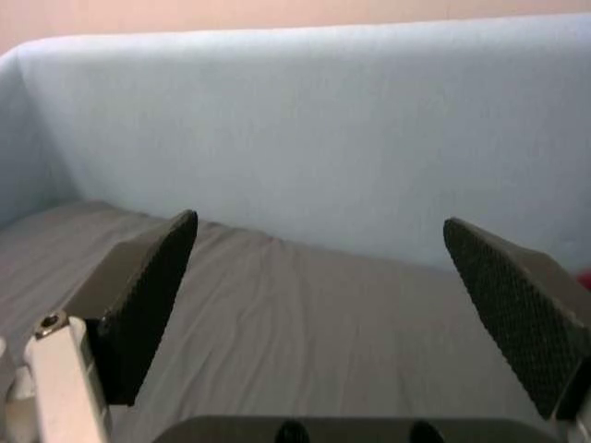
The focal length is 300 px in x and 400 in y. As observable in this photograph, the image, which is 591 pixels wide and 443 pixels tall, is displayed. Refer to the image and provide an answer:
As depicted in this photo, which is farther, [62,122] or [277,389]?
[62,122]

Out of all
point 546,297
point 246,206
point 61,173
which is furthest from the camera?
point 61,173

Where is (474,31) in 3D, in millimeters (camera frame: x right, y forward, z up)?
(336, 540, 266)

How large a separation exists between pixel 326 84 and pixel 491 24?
313mm

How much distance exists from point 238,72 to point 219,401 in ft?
1.674

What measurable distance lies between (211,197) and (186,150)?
0.366 ft

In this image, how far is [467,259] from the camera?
0.112 meters

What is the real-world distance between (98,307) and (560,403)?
0.393 ft

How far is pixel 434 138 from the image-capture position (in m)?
0.588

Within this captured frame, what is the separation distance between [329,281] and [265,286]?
12.6 centimetres

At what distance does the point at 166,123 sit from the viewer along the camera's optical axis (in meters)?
0.762

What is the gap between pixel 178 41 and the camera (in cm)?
70.2

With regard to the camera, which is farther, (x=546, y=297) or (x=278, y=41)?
(x=278, y=41)

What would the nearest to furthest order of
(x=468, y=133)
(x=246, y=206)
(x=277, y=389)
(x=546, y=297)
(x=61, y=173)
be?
(x=546, y=297) < (x=277, y=389) < (x=468, y=133) < (x=246, y=206) < (x=61, y=173)

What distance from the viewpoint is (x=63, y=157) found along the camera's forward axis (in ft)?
2.994

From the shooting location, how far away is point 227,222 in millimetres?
798

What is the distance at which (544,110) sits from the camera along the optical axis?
0.522m

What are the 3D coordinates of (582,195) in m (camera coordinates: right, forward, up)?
(0.538, 0.542, 0.040)

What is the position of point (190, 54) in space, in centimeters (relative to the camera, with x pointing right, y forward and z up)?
(-23.6, 68.9, 29.6)

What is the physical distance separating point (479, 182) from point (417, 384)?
34.8 cm

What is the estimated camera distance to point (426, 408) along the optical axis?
1.275 feet

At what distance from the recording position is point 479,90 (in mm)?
543
